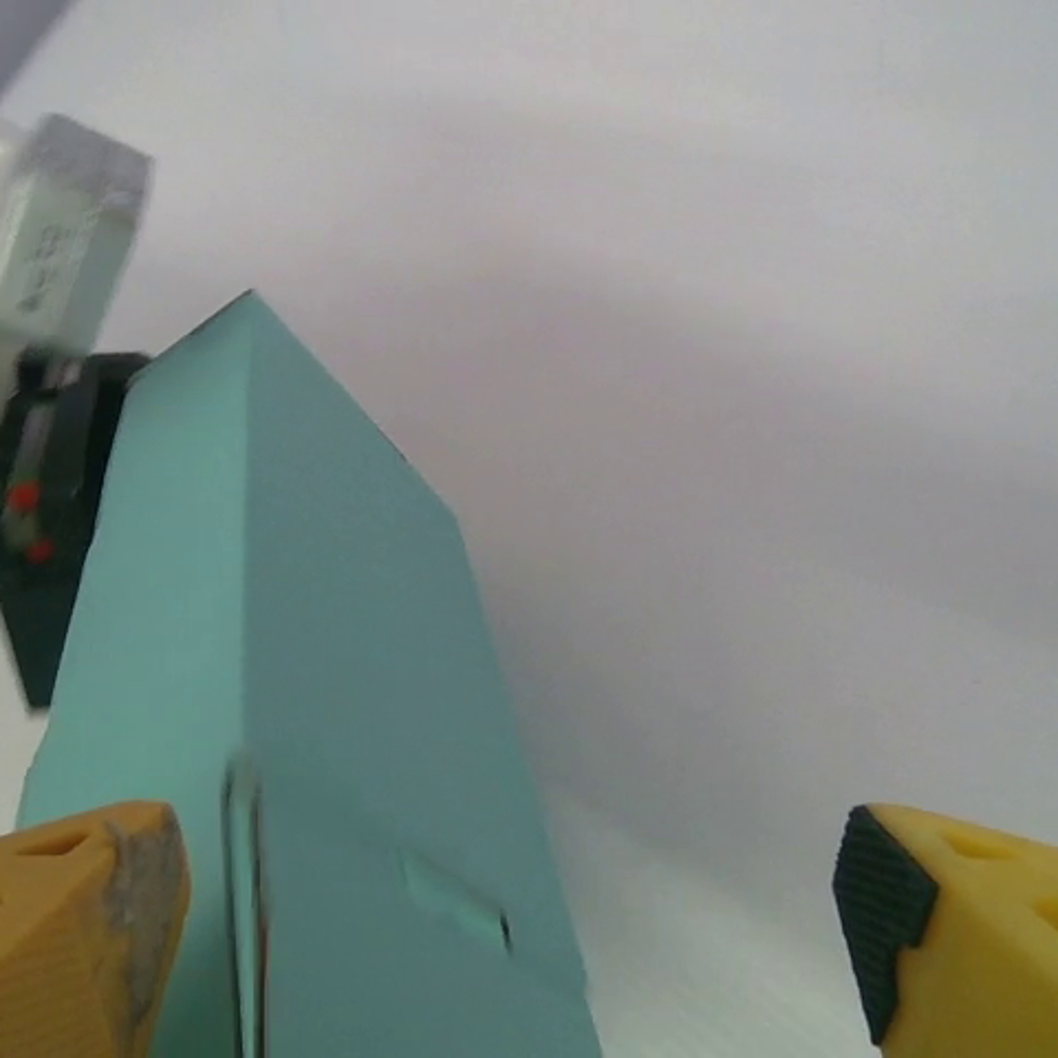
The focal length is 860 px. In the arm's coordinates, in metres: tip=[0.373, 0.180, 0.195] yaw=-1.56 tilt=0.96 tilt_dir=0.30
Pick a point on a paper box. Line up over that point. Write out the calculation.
Paper box: at (305, 664)
Where the gripper would land: (749, 904)
Error right in the image ≈ -0.054 m
Error up in the image ≈ 0.038 m
Image right, in the arm's axes = (cos(yaw), sin(yaw)) = (cos(-1.56), sin(-1.56)) = (0.011, -1.000)
Image up, in the arm's axes = (-sin(yaw), cos(yaw)) = (1.000, 0.011)
Move = error right * image right + error up * image up = -0.054 * (0.011, -1.000) + 0.038 * (1.000, 0.011) = (0.037, 0.054) m
Goal = tip + move = (0.373, 0.180) + (0.037, 0.054) = (0.410, 0.234) m
Distance to move = sqrt(0.037^2 + 0.054^2) = 0.065 m
Already lined up (within 0.02 m)? 0.065 >= 0.02, so no
